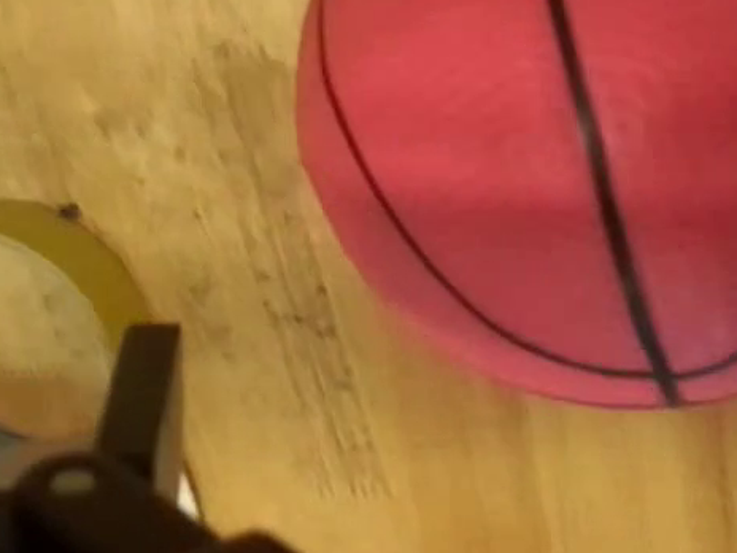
* **closer one (point (721, 107), point (266, 487)):** point (721, 107)
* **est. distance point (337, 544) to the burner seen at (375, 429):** burner not found
* **real distance point (367, 506) to the yellow tape roll seen at (2, 326):** 5 inches
